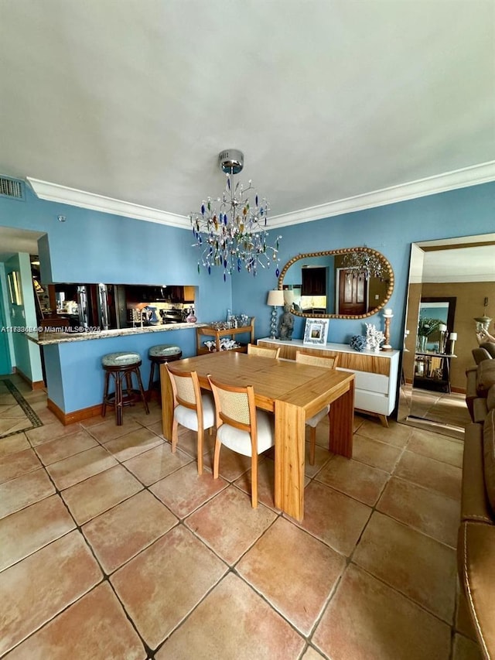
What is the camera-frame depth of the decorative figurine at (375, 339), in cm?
295.4
